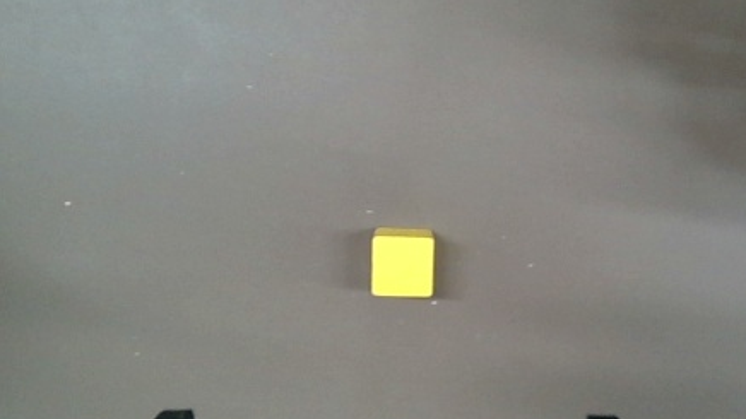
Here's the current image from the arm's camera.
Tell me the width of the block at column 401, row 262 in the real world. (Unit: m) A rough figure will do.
about 0.05m
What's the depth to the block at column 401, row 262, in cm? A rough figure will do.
about 54cm
